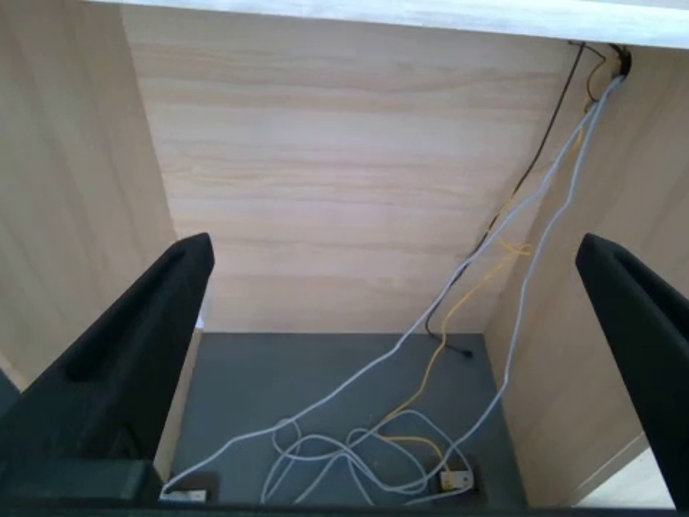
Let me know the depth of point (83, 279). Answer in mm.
593 mm
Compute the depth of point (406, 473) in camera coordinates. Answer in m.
1.038 m
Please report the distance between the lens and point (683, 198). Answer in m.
0.626 m
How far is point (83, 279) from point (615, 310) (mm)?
606 mm
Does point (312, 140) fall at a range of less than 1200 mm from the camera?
yes
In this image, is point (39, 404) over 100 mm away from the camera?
no
